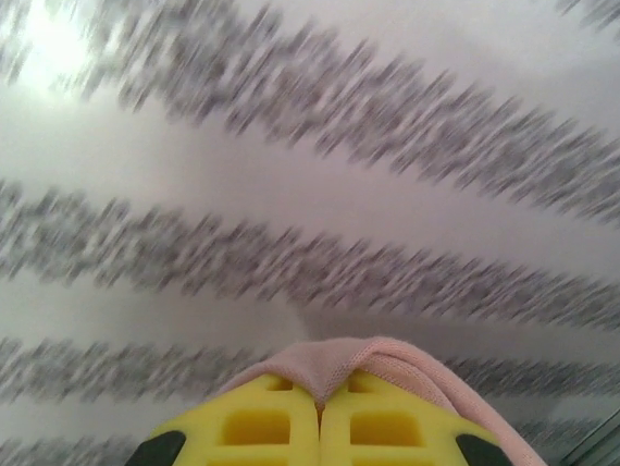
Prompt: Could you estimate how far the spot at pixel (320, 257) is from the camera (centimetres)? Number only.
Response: 33.9

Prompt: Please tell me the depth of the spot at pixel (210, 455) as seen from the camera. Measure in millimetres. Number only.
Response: 60

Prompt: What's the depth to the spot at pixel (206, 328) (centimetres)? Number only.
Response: 35.3

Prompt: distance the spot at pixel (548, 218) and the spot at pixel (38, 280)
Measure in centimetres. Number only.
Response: 40.9

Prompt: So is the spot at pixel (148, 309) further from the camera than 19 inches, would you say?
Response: no

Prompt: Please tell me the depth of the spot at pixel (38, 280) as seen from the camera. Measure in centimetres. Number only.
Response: 29.0

